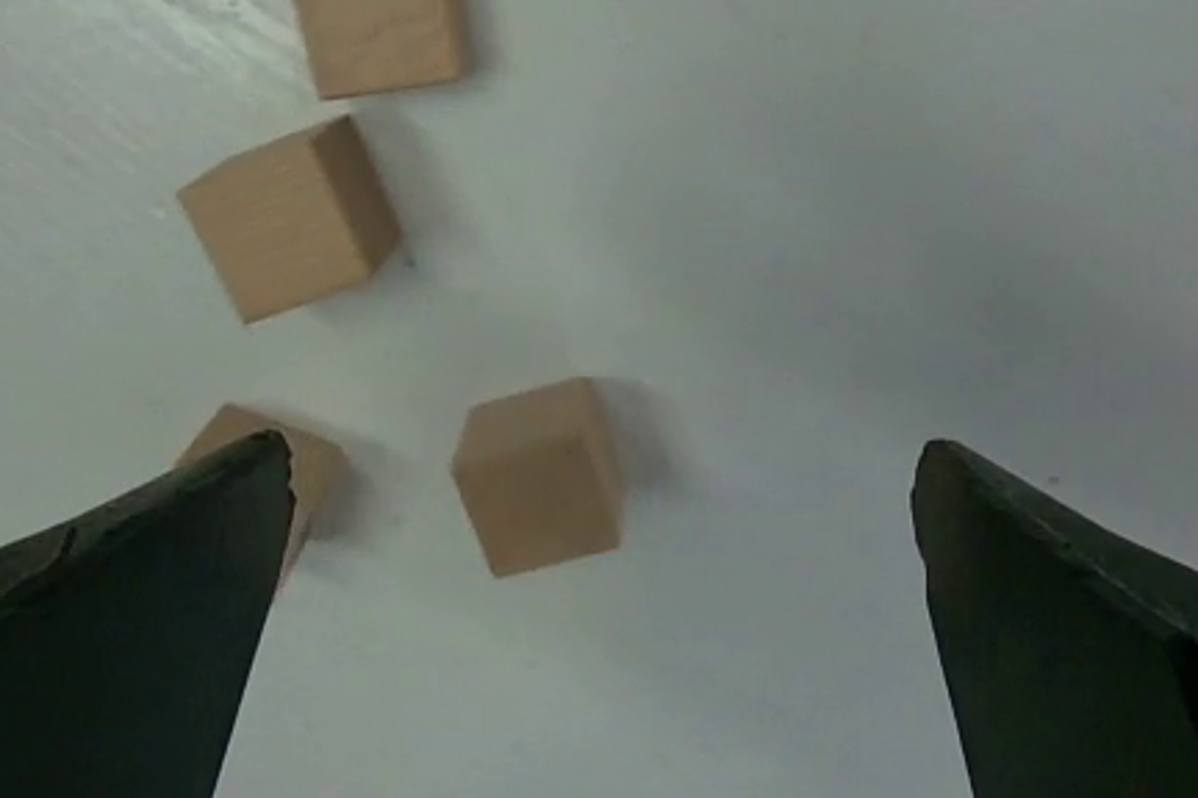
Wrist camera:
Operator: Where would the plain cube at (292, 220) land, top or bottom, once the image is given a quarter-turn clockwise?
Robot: top
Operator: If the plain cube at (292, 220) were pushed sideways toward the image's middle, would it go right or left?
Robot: right
